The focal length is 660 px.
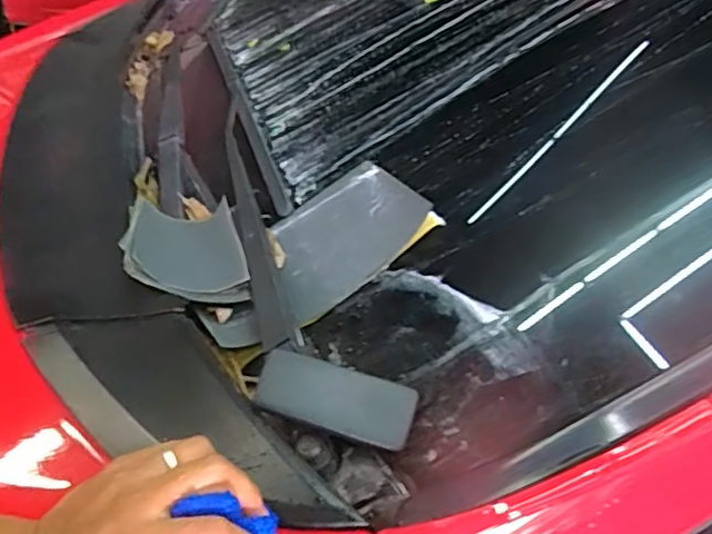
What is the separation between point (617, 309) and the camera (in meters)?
0.479

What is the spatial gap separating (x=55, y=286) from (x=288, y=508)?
30.8cm

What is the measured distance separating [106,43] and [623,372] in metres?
0.987

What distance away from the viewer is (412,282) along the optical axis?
0.559 meters

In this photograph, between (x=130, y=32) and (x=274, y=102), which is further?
(x=130, y=32)

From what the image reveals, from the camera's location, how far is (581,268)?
1.694ft

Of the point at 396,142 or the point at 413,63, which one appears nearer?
the point at 396,142

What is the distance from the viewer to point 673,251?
0.494 m

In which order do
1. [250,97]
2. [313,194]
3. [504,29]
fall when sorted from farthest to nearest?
[250,97], [504,29], [313,194]

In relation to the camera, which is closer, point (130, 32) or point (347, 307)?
point (347, 307)

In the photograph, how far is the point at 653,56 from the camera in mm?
657

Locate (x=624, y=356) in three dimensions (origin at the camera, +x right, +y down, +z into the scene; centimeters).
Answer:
(18.1, 6.1, 45.8)

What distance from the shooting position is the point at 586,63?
68.3 cm

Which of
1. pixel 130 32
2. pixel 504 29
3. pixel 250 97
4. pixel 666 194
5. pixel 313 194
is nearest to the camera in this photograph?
pixel 666 194

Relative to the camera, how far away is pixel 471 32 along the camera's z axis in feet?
2.627

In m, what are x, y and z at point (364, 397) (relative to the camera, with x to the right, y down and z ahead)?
(0.006, 0.091, 0.457)

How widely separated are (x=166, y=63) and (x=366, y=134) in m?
0.575

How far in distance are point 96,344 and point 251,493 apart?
0.799ft

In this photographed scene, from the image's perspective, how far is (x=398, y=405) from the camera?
45.5 cm

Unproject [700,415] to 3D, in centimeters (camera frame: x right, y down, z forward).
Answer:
(19.8, 8.6, 39.3)

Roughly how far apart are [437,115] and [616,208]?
24.2 centimetres

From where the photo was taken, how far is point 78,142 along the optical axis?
78.7 cm

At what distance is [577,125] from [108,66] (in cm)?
74.6
